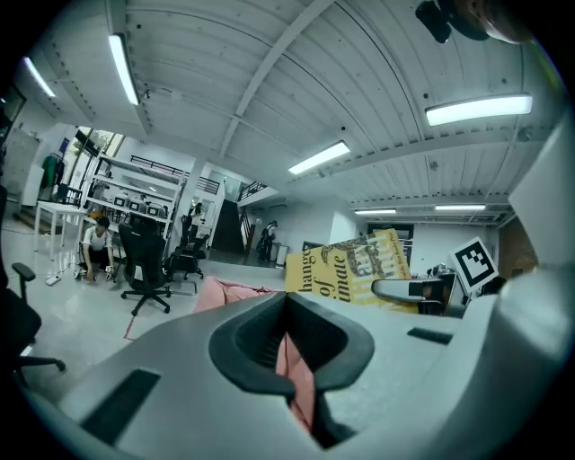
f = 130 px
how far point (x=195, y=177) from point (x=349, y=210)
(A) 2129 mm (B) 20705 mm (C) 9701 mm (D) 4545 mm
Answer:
(D)
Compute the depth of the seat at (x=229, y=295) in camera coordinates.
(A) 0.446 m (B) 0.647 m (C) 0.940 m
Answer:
(B)
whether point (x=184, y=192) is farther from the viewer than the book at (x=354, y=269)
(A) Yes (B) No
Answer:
(A)
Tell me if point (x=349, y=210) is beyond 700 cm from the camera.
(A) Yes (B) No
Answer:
(B)
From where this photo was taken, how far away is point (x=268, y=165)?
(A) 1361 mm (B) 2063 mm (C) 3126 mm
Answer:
(C)
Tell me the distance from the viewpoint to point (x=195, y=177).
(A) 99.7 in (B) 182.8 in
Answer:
(A)
